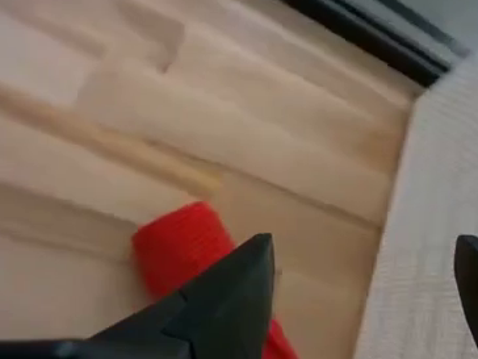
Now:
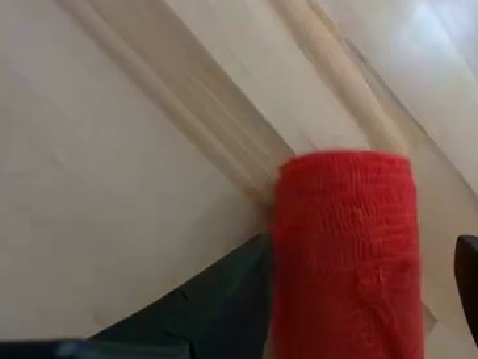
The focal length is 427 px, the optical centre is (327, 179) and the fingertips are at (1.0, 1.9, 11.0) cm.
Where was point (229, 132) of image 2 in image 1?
[87, 233]
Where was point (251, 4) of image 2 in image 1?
[63, 151]
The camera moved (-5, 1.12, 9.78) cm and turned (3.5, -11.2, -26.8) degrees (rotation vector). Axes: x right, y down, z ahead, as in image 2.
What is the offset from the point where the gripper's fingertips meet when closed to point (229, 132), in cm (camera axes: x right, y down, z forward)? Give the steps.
In image 1: (87, 233)
Lens distortion: small
Without the rotation = (87, 233) rotated by (-3.5, 11.2, 26.8) degrees = (180, 166)
Parallax in x = 180 - 229 = -49 px
Pixels from centre = 180 - 327 = -147 px
Depth = (focal length * move right - pixels from centre * move ahead) / parallax = (427 * (-5) - (-147) * 9.78) / (-49) = (-2135 - (-1437.66)) / (-49) = -697.34 / (-49) = 14.2 cm
Right of the camera = (x - centre x) * depth / focal length = (229 - 327) * 14.2 / 427 = -3.3 cm
Down from the camera = (y - centre y) * depth / focal length = (132 - 179) * 14.2 / 427 = -1.6 cm
From the fingertips = (right, down, depth) - fingertips = (-3.3, -1.6, 14.2) - (1.0, 1.9, 11.0) = (-4.3, -3.5, 3.2) cm
Is that point where the fingertips would close? no
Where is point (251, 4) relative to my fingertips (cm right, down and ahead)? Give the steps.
In image 1: (63, 151)
Lens distortion: small
Without the rotation = (63, 151) rotated by (-3.5, 11.2, 26.8) degrees = (196, 91)
Parallax in y = 91 - 4 = 87 px
Pixels from centre = 91 - 179 = -88 px
Depth = (focal length * move down - pixels from centre * move ahead) / parallax = (427 * 1.12 - (-88) * 9.78) / 87 = (478.24 - (-860.64)) / 87 = 1338.88 / 87 = 15.4 cm
Right of the camera = (x - centre x) * depth / focal length = (251 - 327) * 15.4 / 427 = -2.7 cm
Down from the camera = (y - centre y) * depth / focal length = (4 - 179) * 15.4 / 427 = -6.3 cm
From the fingertips = (right, down, depth) - fingertips = (-2.7, -6.3, 15.4) - (1.0, 1.9, 11.0) = (-3.7, -8.2, 4.4) cm
Is that point where the fingertips would close? no
